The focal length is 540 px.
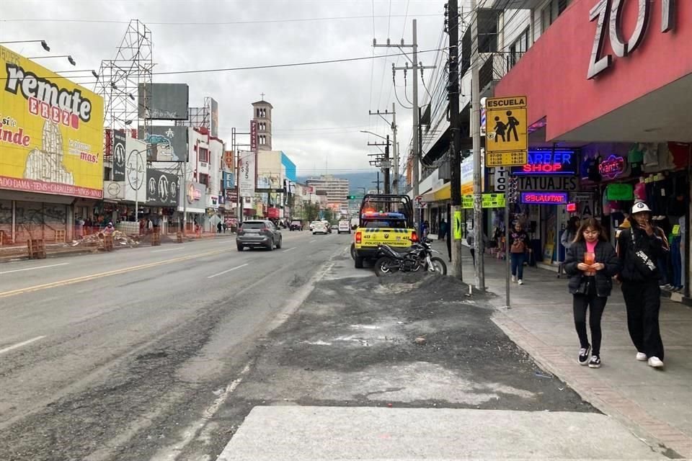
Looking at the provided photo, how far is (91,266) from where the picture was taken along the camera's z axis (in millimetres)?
18406

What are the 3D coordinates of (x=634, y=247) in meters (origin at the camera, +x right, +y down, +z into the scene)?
(3.33, 0.20, 6.18)

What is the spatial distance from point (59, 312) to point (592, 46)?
9818 millimetres

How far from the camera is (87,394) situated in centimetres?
517

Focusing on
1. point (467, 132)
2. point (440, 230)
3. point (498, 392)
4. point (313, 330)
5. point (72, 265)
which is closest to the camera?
point (498, 392)

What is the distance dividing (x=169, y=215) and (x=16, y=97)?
26.3 meters

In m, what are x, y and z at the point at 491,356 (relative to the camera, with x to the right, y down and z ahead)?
(1.83, 1.59, 6.75)

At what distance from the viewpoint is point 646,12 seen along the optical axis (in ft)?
21.2

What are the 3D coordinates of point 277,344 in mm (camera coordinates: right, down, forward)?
(-938, 1557, 7301)

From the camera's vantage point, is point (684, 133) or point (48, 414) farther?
point (684, 133)

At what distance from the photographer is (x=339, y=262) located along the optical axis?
2069cm

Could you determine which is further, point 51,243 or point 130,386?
point 51,243

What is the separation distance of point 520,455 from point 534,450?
0.16 metres

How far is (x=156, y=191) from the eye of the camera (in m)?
45.6

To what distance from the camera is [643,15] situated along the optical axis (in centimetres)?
653

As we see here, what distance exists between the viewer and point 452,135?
1275 centimetres

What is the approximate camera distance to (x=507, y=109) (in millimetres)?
9578

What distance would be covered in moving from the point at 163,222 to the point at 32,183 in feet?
65.5

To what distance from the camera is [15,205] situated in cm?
2873

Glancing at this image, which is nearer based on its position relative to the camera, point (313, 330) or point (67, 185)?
point (313, 330)

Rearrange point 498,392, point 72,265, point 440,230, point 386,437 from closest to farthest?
point 386,437 < point 498,392 < point 72,265 < point 440,230

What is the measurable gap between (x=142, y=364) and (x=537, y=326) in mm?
5739

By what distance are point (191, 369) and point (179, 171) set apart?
5411 cm
